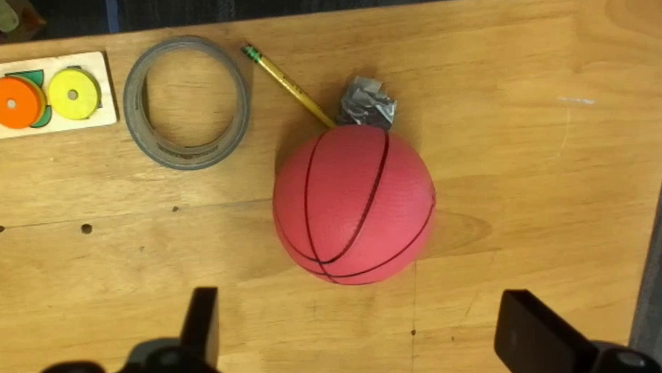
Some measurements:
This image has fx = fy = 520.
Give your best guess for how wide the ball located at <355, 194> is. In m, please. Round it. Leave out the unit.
0.11

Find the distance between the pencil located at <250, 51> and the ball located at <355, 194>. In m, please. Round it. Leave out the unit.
0.15

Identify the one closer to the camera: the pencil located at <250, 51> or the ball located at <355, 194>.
ball

